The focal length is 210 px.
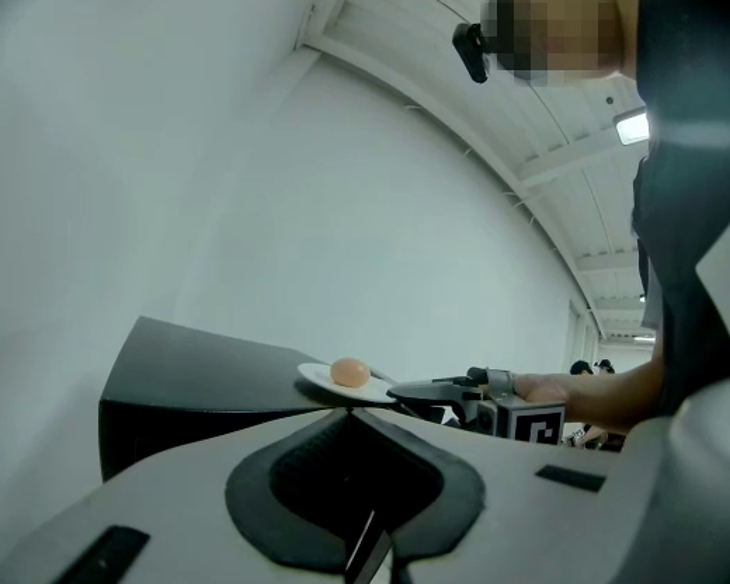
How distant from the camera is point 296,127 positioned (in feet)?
2.87

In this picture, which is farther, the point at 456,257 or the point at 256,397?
the point at 456,257

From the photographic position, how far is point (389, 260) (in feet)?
3.46

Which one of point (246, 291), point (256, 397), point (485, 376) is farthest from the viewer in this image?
point (246, 291)

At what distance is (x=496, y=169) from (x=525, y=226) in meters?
0.68

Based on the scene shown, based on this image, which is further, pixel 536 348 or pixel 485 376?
pixel 536 348

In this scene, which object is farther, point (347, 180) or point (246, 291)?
point (347, 180)

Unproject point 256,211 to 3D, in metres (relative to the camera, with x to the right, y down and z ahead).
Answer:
(-0.439, -0.337, 0.776)

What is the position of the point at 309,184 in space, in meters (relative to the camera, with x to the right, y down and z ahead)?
(-0.245, -0.493, 0.892)

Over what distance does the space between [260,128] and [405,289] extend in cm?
106.0

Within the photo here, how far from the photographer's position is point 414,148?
1.22 metres

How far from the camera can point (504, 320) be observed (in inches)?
59.20

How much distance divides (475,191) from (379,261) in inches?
42.64

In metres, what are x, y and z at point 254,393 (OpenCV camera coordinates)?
(-0.097, 0.090, 0.160)

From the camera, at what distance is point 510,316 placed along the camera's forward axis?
1.55 m

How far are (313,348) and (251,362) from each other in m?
0.60

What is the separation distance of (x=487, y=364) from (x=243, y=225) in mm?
1707

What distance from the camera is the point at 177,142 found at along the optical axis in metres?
0.59

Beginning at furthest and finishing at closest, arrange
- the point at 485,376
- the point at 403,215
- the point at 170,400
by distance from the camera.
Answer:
the point at 403,215
the point at 485,376
the point at 170,400

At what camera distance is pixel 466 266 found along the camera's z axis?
4.351 ft

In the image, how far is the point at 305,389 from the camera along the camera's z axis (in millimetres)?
220

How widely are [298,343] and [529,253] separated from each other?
2194 mm

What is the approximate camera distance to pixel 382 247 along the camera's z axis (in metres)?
1.04
